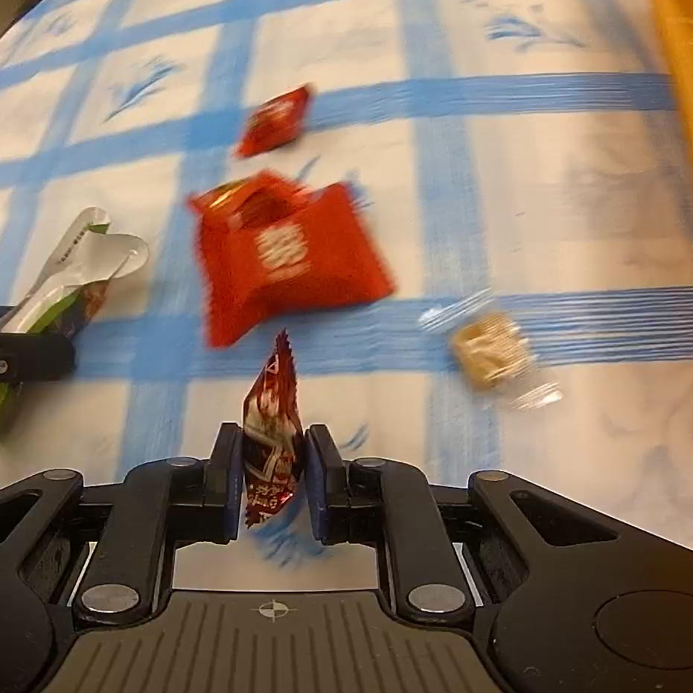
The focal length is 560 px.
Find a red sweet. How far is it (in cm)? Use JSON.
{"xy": [275, 123], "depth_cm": 23.7}
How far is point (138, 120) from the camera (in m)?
0.298
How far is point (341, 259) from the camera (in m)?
0.194
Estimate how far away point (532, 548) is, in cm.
6.4
